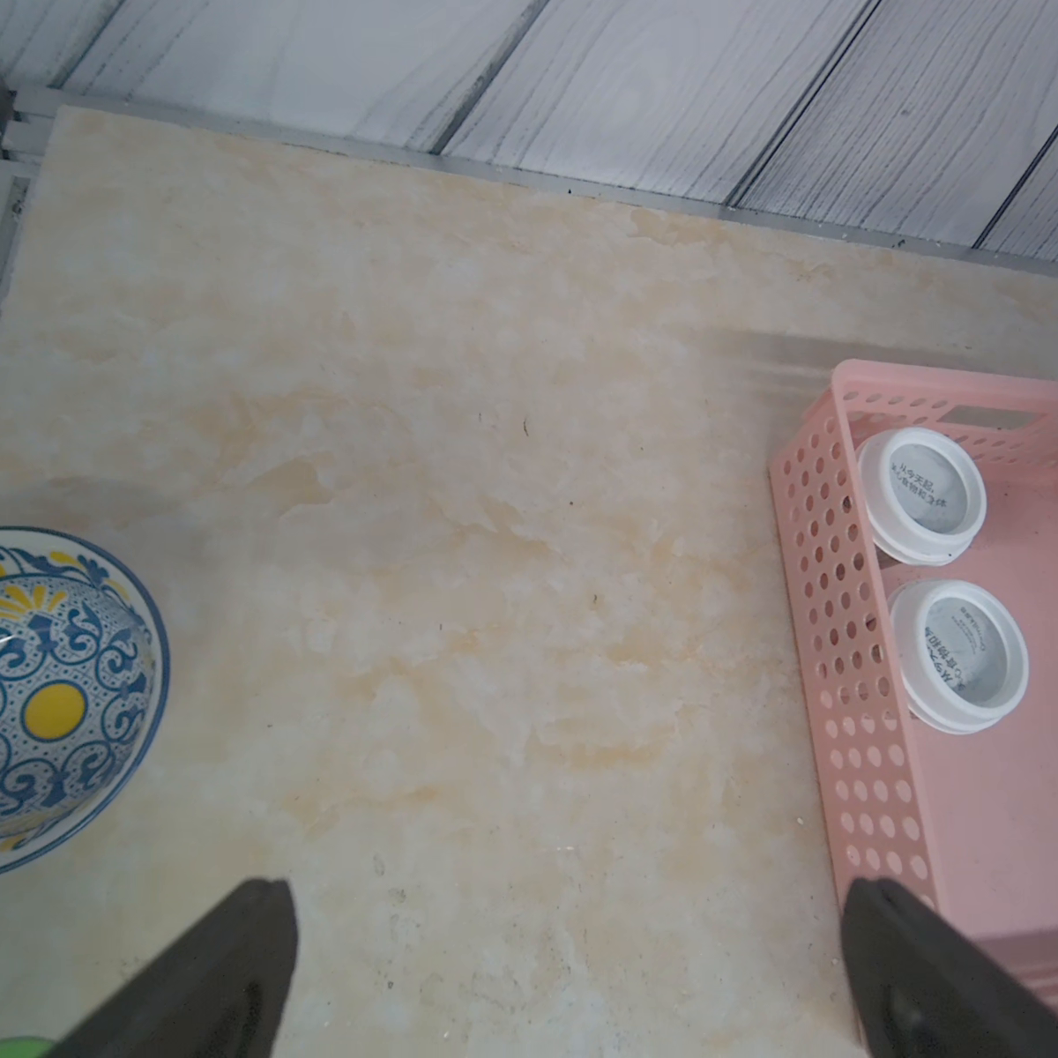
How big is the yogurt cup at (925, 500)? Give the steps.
True size ≈ 6.9 cm
Opposite edges: (907, 428), (941, 565)
Apparent size = √((941 - 907)² + (565 - 428)²) = 141 px
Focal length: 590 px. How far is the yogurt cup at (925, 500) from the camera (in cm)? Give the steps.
Distance from the camera = focal length × true size / apparent size = 590 × 6.9 / 141 = 28.9 cm
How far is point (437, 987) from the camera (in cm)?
26.0
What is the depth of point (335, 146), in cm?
40.3
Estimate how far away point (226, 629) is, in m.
0.287
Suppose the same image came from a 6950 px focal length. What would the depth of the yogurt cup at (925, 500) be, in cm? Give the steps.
Distance from the camera = focal length × true size / apparent size = 6950 × 6.9 / 141 = 340.1 cm
